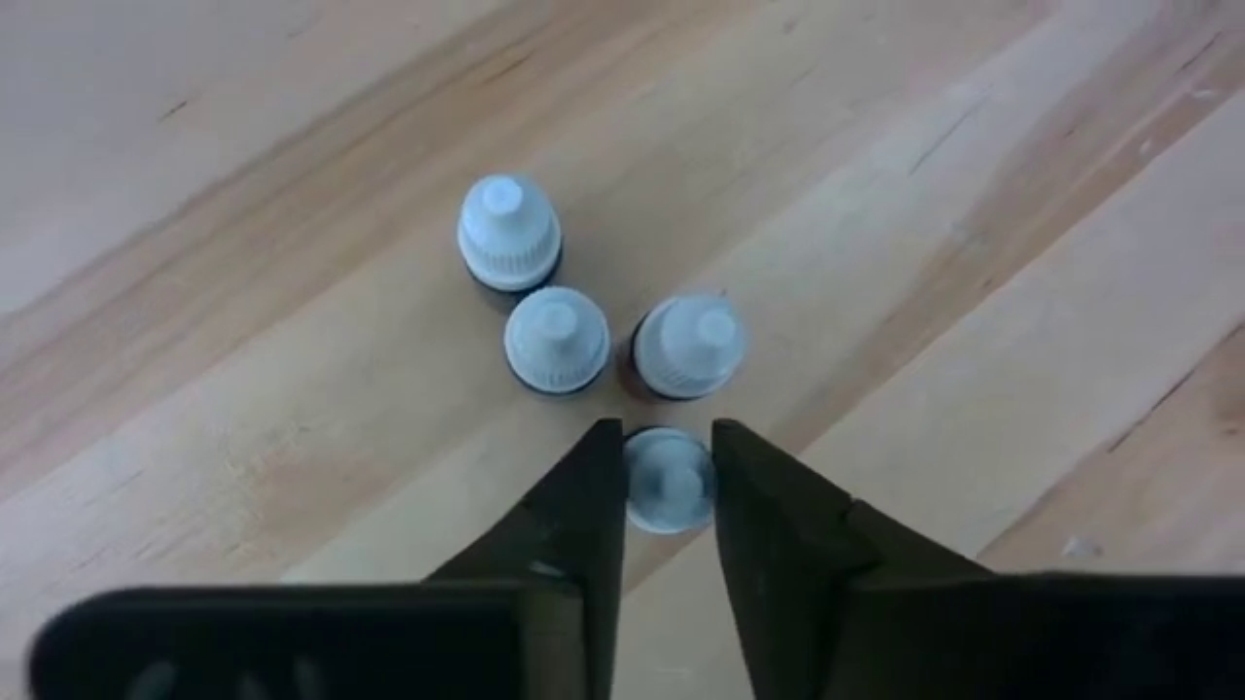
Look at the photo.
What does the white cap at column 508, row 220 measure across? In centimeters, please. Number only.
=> 1.7
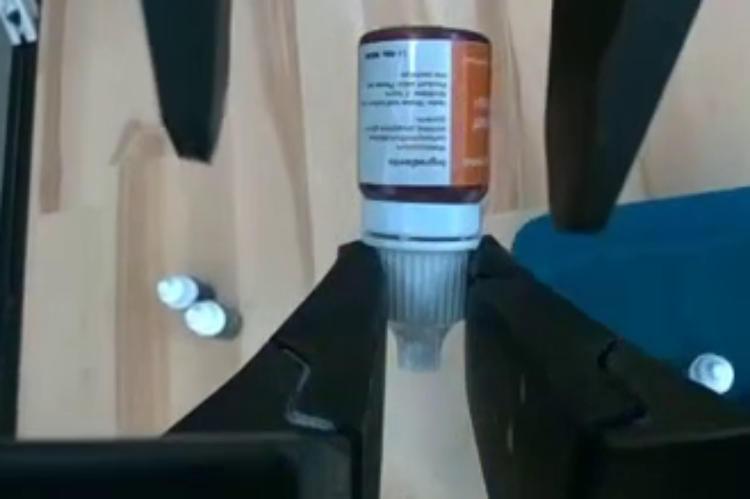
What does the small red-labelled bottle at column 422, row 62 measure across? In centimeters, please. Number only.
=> 1.6
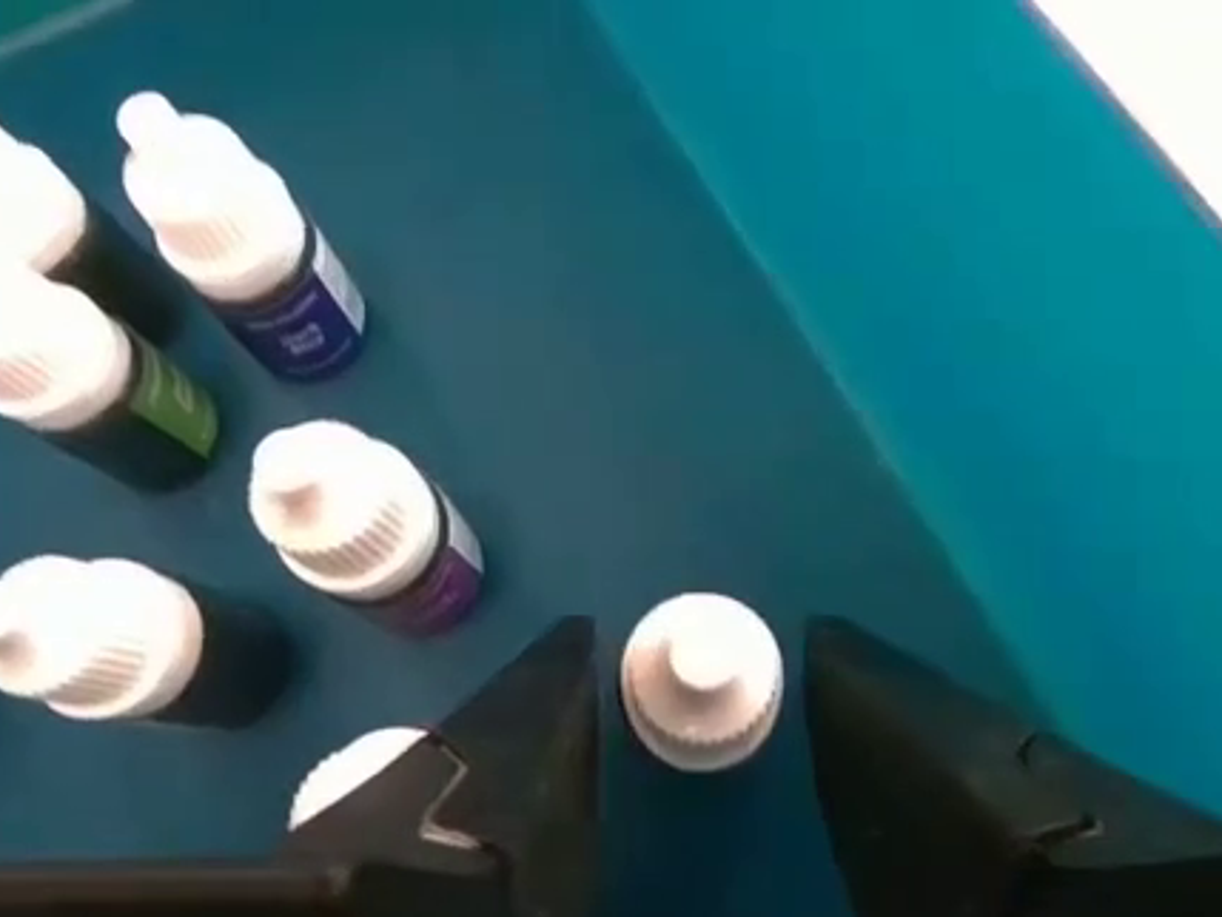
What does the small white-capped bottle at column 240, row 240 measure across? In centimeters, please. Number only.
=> 1.7
